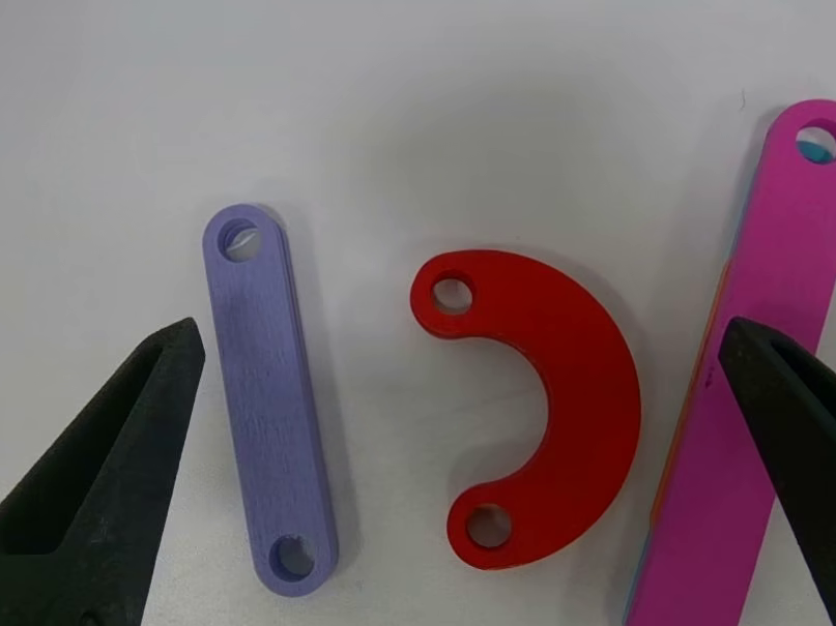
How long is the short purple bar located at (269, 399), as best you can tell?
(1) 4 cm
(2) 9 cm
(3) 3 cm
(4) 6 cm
2
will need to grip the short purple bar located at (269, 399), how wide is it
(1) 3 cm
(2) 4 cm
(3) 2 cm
3
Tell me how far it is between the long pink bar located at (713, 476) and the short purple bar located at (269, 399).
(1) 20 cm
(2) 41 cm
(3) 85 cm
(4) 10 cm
4
